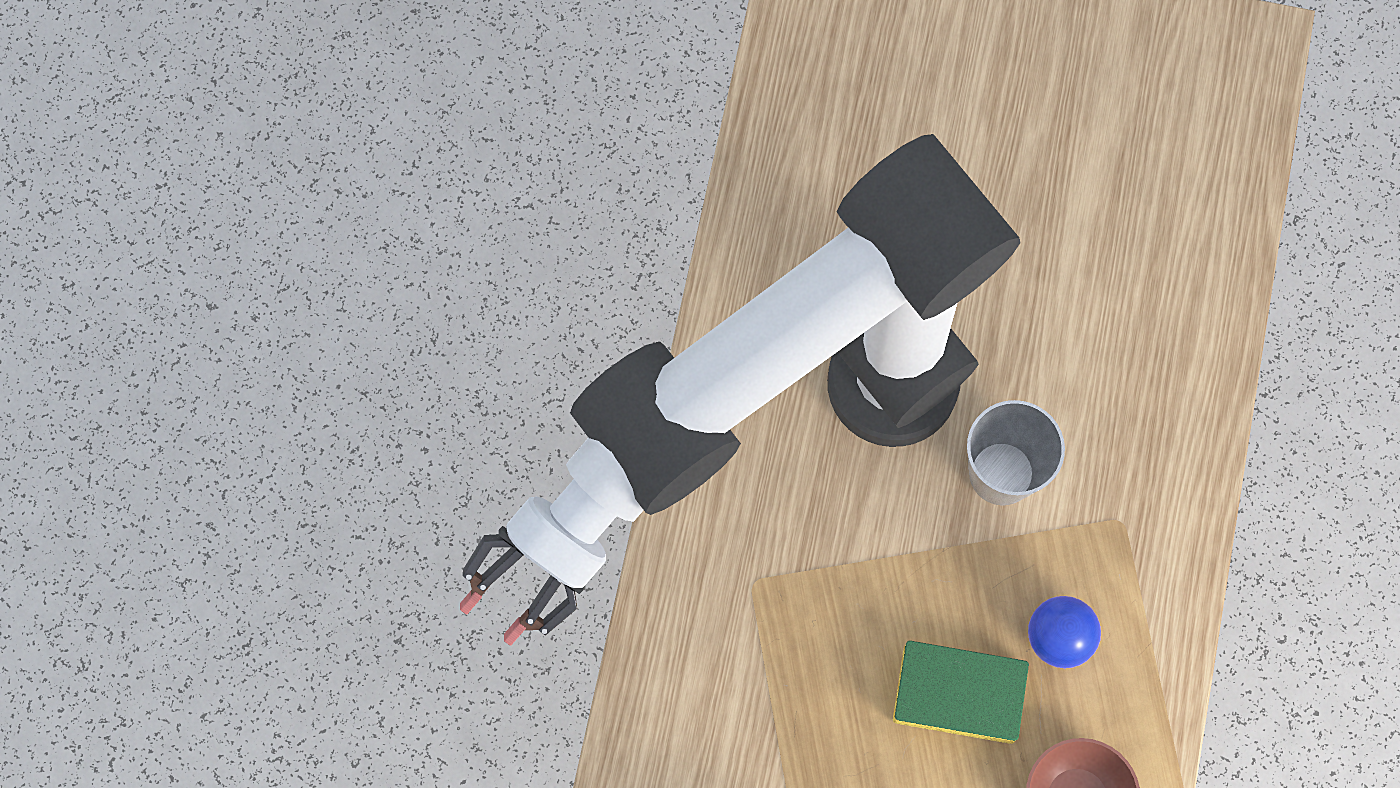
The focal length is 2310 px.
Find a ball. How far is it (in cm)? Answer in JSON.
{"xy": [1064, 632], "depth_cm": 210.6}
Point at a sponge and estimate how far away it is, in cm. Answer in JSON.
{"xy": [961, 692], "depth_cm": 212.8}
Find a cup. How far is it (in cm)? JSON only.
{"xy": [1013, 451], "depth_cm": 221.5}
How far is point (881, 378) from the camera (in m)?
2.088
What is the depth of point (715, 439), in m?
1.847
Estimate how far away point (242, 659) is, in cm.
280.0
